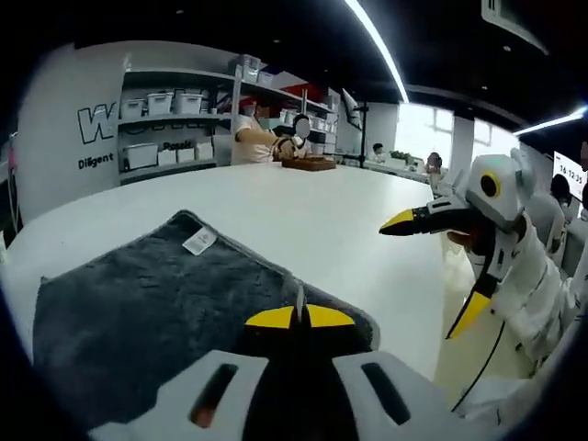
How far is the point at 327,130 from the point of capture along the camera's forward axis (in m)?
4.394

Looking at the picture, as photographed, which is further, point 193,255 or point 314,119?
point 314,119

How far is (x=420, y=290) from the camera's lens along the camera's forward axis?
0.706 feet

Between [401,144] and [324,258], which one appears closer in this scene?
[324,258]

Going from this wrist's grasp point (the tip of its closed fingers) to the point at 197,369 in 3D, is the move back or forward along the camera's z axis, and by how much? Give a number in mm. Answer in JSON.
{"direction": "back", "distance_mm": 79}

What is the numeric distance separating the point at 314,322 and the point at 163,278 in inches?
7.72

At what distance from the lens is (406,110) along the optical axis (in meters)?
4.504

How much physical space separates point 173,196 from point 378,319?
2.040ft

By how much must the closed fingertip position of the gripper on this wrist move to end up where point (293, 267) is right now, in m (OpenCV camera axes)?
(-0.004, 0.015, 0.135)

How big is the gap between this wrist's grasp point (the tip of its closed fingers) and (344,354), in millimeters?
69

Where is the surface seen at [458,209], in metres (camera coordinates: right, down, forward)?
(0.193, -0.013, 0.175)

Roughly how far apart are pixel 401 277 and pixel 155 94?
234.2 centimetres

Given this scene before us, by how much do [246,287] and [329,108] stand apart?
195.23 inches

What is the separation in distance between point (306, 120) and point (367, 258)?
1.982m

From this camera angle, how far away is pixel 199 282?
7.50 inches

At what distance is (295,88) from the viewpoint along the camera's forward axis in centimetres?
378.7

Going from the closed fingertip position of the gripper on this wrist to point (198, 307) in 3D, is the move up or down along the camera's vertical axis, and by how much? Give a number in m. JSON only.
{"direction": "down", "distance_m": 0.035}

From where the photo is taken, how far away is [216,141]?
1.468 m

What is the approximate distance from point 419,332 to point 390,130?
6167 millimetres

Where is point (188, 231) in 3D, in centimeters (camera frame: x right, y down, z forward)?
(-17.1, 1.8, 27.1)

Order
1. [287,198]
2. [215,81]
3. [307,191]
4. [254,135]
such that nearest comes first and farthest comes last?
[287,198] → [307,191] → [254,135] → [215,81]

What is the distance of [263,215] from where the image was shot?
427mm

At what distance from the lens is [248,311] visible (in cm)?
16.5

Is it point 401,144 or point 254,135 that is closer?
point 254,135

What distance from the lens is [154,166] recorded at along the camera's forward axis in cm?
170.3

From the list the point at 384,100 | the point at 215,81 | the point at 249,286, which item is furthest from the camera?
the point at 384,100

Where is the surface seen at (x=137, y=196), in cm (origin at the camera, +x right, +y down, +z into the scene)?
(-57.2, -8.4, 51.3)
